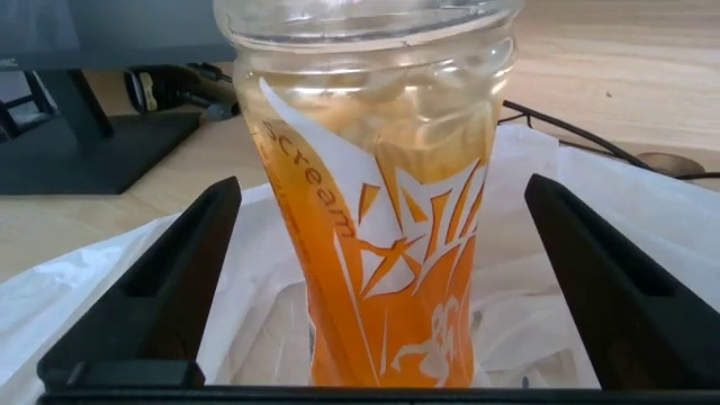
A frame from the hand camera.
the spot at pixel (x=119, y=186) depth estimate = 349 millimetres
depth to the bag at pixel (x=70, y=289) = 125 millimetres
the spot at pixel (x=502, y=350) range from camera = 169 millimetres
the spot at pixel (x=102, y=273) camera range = 129 millimetres
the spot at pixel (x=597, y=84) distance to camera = 332 millimetres
